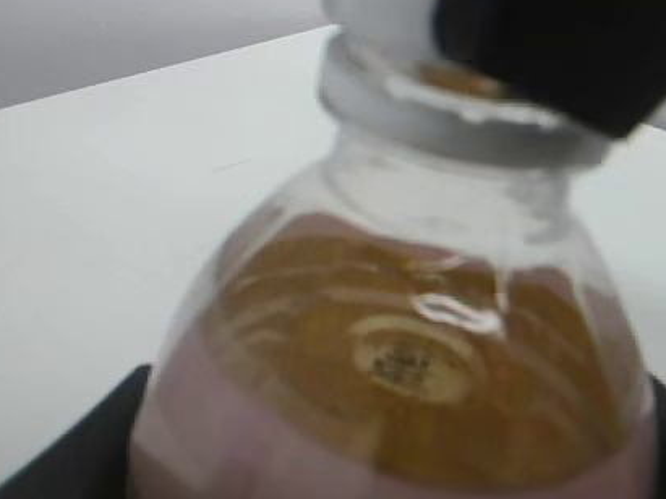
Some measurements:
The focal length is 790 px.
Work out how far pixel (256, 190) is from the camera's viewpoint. From where the picture was taken, pixel (256, 190) is about 18.8in away.
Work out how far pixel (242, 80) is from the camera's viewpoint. From where the picture was taken, pixel (242, 80) is about 24.8in away.
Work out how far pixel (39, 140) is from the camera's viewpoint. From where the picture was taken, pixel (39, 140) is about 19.3in away.
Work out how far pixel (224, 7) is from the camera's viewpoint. From where the picture was taken, pixel (224, 7) is about 28.3in away.
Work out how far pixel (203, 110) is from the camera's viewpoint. From where the picture was taken, pixel (203, 110) is about 22.3in away.
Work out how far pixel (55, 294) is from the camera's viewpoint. From where the picture was taken, pixel (55, 294) is about 14.5in away.
